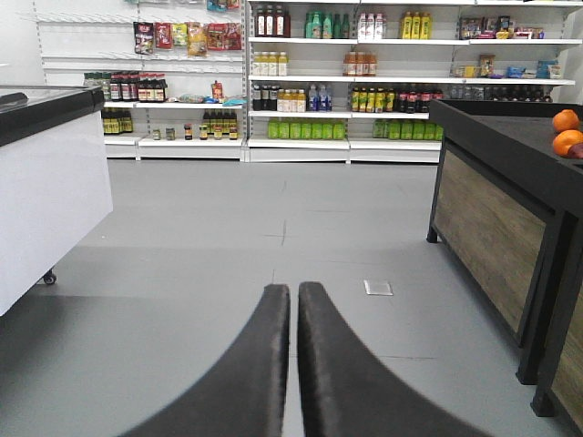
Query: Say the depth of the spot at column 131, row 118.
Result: ~4.1 m.
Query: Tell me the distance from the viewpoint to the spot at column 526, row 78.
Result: ~3.8 m.
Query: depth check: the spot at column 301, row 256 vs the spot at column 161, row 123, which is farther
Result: The spot at column 161, row 123.
